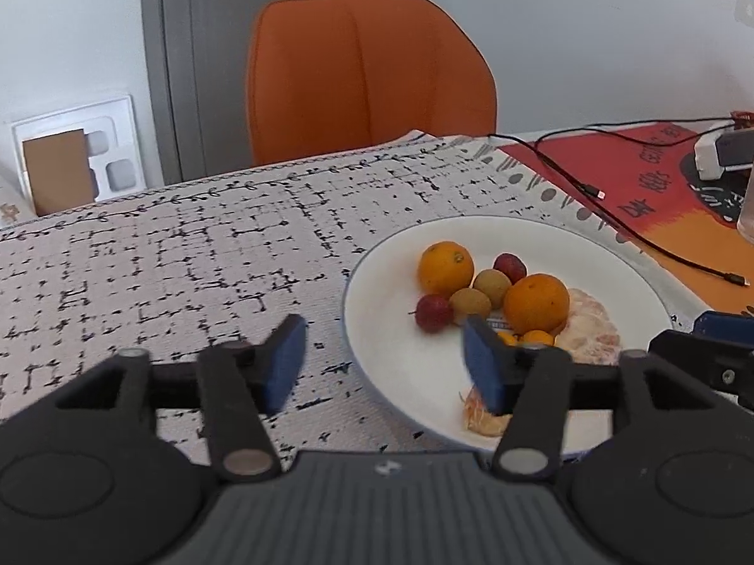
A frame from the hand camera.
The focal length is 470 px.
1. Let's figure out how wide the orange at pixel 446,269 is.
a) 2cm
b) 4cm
b
